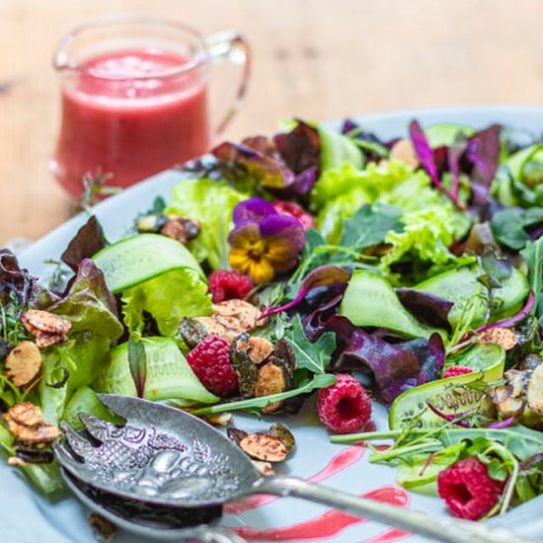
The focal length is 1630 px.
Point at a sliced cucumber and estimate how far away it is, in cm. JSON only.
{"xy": [157, 376], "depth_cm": 58.0}
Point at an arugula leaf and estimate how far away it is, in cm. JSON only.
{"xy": [270, 399], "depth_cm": 57.3}
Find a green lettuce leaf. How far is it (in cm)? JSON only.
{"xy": [82, 340], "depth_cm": 57.6}
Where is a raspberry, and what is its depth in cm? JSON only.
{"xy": [469, 489], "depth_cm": 53.6}
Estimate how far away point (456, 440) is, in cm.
55.5
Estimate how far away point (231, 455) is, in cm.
54.1
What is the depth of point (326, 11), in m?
1.035
